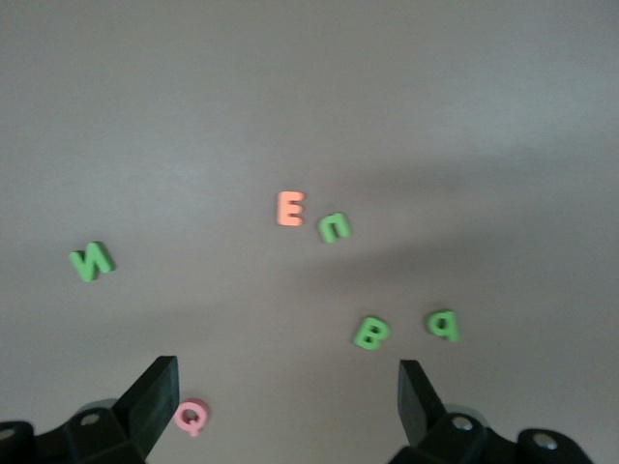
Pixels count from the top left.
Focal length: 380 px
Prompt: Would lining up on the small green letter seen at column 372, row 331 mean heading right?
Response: Yes.

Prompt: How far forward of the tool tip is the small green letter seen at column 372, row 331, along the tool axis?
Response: Around 201 mm.

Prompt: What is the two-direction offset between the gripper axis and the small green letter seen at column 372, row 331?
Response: 69 mm right and 49 mm down.

